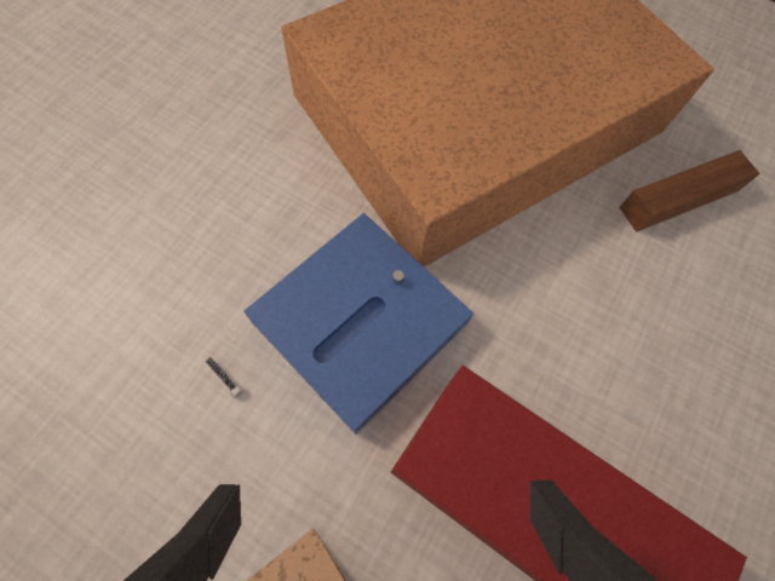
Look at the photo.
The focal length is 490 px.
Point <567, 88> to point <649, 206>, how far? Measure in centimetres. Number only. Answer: 8.3
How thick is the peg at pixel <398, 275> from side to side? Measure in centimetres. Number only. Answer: 0.6
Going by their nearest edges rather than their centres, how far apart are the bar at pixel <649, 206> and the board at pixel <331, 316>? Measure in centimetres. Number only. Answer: 12.3
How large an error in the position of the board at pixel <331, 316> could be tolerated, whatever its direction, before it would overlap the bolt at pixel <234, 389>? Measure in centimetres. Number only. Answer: 2.5
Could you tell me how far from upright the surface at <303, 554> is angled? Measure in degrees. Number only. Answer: 71
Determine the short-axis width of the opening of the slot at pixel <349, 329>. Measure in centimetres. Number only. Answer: 1.0
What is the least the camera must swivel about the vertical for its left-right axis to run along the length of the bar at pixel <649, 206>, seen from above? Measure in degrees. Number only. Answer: 23
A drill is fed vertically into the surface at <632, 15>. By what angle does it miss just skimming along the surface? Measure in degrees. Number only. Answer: 90
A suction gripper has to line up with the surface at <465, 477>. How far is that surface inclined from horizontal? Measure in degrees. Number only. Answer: 0
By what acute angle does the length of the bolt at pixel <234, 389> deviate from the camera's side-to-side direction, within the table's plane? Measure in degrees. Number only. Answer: 45
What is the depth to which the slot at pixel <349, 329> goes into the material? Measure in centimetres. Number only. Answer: 0.6
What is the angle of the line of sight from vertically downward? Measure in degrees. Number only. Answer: 22
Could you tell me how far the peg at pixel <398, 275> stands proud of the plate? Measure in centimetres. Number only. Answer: 0.7
